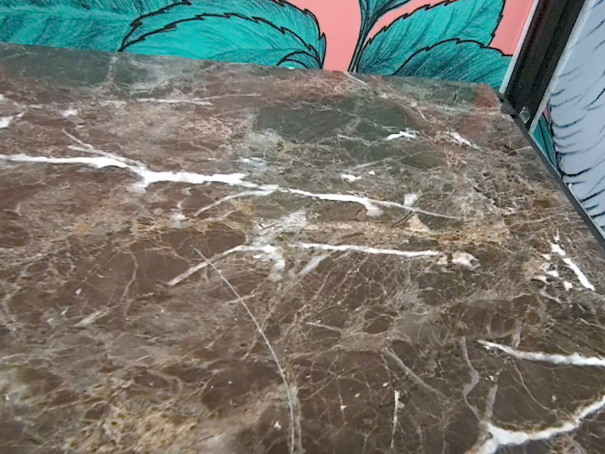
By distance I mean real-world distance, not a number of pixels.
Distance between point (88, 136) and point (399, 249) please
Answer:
about 19.7 cm
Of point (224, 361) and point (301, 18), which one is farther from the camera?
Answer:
point (301, 18)
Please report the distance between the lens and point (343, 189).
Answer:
about 27.4 cm
